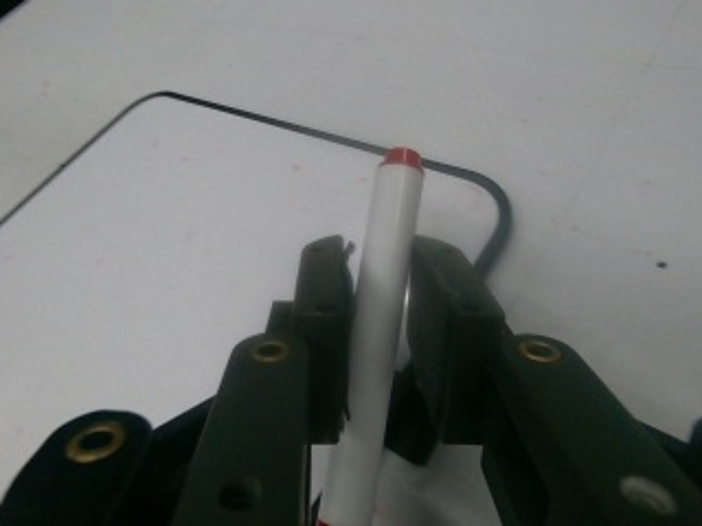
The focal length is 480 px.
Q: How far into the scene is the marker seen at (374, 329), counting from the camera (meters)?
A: Somewhere near 0.088 meters.
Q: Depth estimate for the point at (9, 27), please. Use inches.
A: Around 15.5 inches.
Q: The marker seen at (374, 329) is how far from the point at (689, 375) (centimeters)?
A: Somewhere around 7.2 centimeters.
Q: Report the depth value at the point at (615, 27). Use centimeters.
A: Approximately 17.6 centimeters.
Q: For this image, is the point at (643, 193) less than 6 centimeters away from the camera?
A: no
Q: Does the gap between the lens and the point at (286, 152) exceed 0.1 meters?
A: yes
